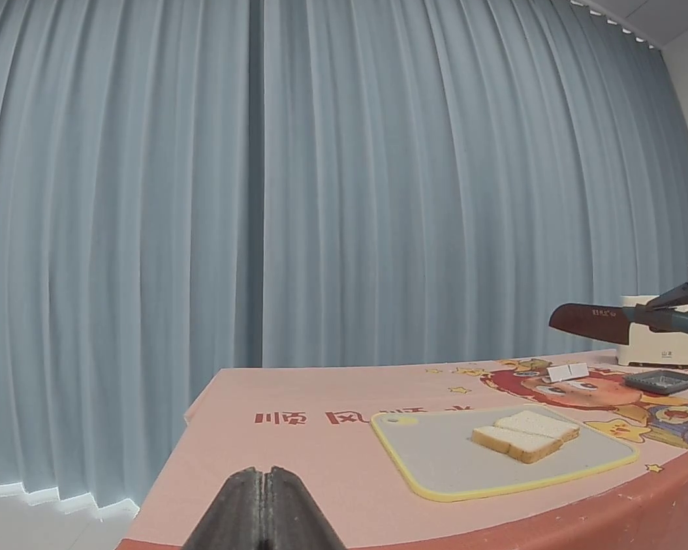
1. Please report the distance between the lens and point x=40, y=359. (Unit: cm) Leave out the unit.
90
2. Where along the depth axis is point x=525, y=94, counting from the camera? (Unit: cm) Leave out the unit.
146
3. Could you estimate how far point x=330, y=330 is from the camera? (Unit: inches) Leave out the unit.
46
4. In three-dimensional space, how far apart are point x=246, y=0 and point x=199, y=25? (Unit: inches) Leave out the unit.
9
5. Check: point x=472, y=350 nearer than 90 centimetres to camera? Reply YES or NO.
NO
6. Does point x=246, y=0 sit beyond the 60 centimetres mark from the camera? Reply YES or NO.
YES
